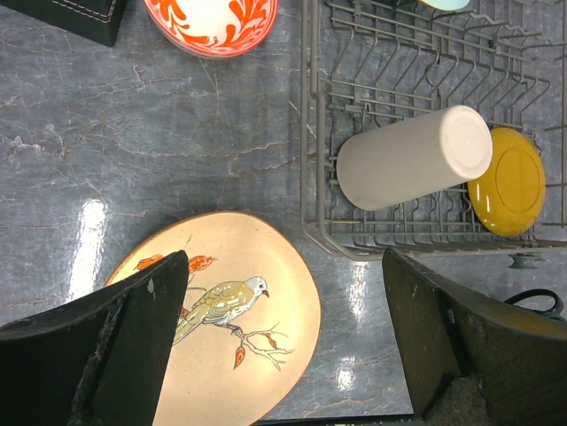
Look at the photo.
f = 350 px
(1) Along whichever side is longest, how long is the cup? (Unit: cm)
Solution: Around 14.6 cm.
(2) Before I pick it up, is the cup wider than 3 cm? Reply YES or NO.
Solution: YES.
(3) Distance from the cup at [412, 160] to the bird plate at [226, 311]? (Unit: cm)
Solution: Around 21.8 cm.
